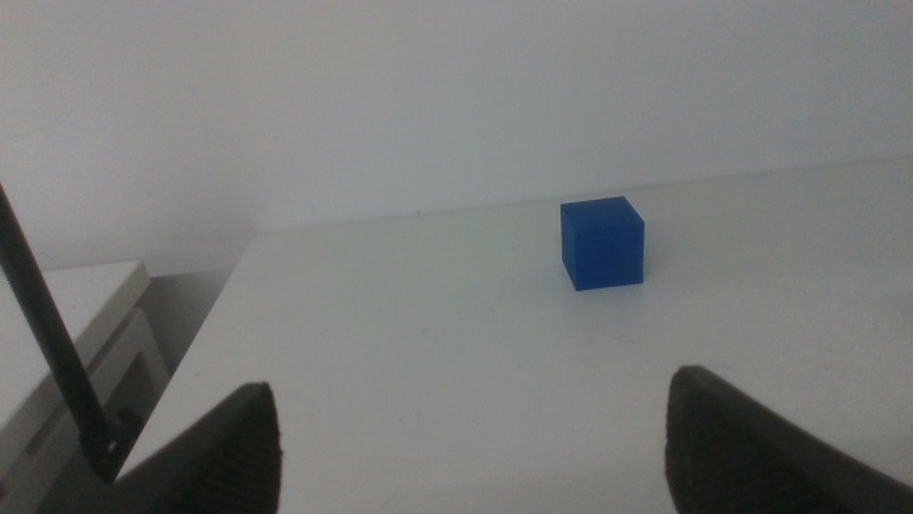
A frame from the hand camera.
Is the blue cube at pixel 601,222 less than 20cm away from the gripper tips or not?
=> No.
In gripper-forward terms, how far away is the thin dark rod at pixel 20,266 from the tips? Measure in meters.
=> 0.295m along the approach axis.
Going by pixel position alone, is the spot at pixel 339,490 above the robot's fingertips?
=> No.
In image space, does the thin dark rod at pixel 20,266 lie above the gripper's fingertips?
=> Yes.
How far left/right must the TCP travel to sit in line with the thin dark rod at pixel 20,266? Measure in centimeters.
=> I'd say 28.8cm to the left.
